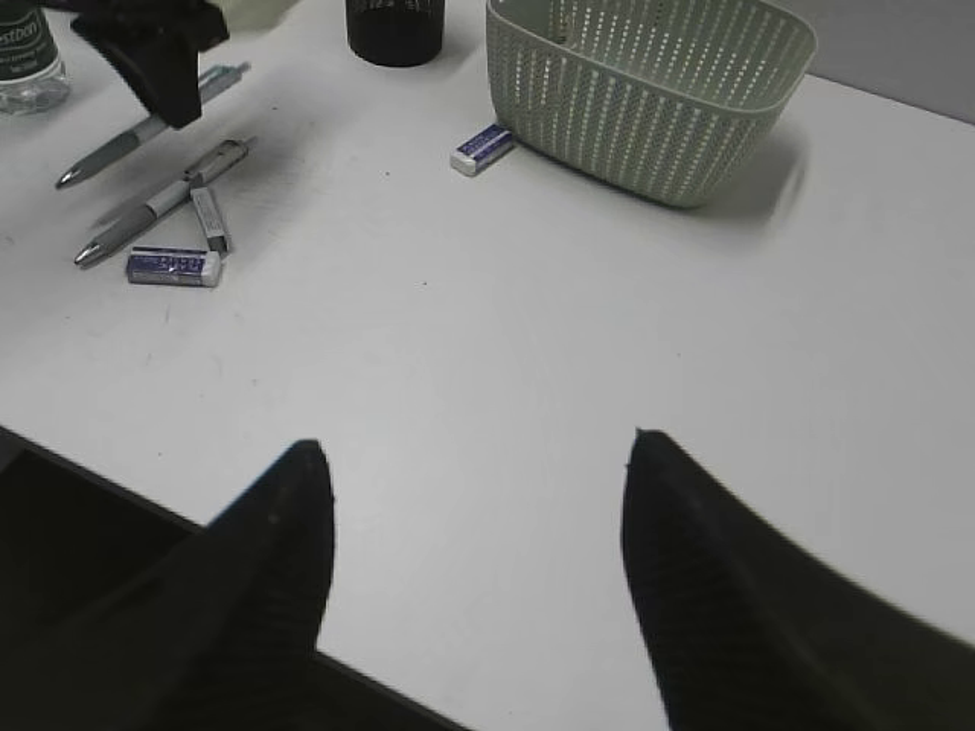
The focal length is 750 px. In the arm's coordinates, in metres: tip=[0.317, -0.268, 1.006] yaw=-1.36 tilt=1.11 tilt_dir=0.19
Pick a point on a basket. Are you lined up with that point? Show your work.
Basket: at (649, 93)
Where the gripper would land, going straight down: below the picture
Gap right in the picture: about 0.113 m
Gap up in the picture: about 0.336 m
Picture right, in the arm's axes = (cos(yaw), sin(yaw)) = (cos(-1.36), sin(-1.36)) = (0.209, -0.978)
Picture up, in the arm's axes = (-sin(yaw), cos(yaw)) = (0.978, 0.209)
Move = gap right * picture right + gap up * picture up = 0.113 * (0.209, -0.978) + 0.336 * (0.978, 0.209) = (0.352, -0.040) m
New position = tip + move = (0.317, -0.268) + (0.352, -0.040) = (0.669, -0.308) m
Length of the move = sqrt(0.352^2 + (-0.040)^2) = 0.354 m
Lined up (within 0.02 m)? 0.354 >= 0.02, so no
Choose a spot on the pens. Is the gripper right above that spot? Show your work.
Pens: at (163, 203)
Where the gripper would land, going straight down: below the picture
Gap right in the picture: about -0.181 m
Gap up in the picture: about 0.302 m
Picture right, in the arm's axes = (cos(yaw), sin(yaw)) = (cos(-1.36), sin(-1.36)) = (0.209, -0.978)
Picture up, in the arm's axes = (-sin(yaw), cos(yaw)) = (0.978, 0.209)
Move = gap right * picture right + gap up * picture up = -0.181 * (0.209, -0.978) + 0.302 * (0.978, 0.209) = (0.258, 0.240) m
New position = tip + move = (0.317, -0.268) + (0.258, 0.240) = (0.575, -0.028) m
Length of the move = sqrt(0.258^2 + 0.240^2) = 0.352 m
Lined up (within 0.02 m)? 0.352 >= 0.02, so no
